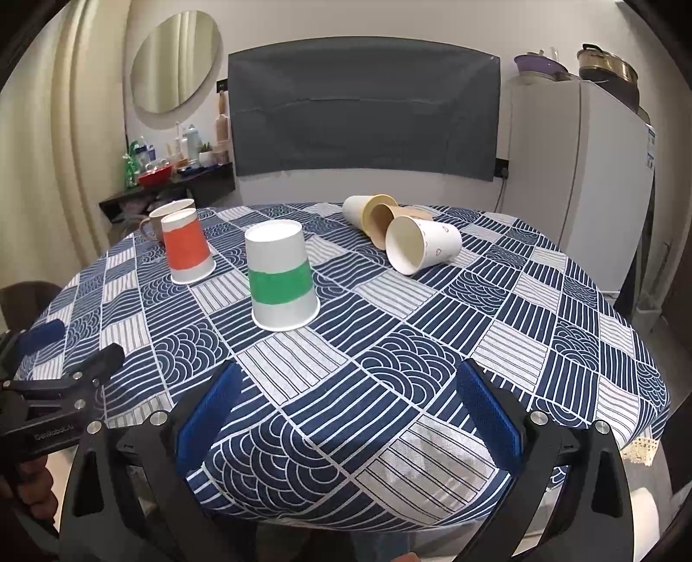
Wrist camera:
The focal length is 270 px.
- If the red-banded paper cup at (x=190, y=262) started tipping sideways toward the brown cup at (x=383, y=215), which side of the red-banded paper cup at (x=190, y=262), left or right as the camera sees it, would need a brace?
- right
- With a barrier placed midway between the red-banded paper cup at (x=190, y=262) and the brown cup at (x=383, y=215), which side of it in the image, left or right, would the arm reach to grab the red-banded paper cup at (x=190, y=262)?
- left
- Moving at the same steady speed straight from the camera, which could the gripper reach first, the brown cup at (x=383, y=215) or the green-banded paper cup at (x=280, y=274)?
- the green-banded paper cup
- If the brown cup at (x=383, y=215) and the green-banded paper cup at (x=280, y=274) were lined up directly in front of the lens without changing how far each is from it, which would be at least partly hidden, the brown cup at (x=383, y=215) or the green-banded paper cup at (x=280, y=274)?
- the brown cup
